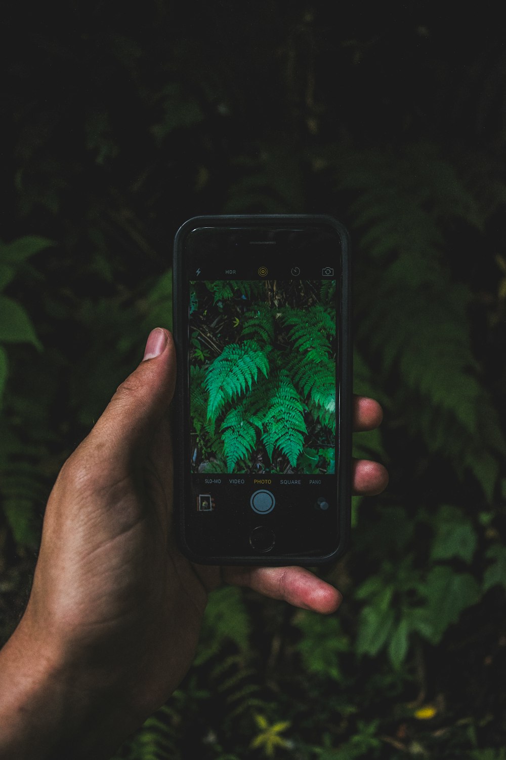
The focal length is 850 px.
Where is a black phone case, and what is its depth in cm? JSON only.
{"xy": [345, 390], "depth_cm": 34.5}
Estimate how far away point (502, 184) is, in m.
0.449
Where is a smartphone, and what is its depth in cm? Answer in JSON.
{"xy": [264, 388], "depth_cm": 34.1}
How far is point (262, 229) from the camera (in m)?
0.343
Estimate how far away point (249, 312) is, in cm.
34.2
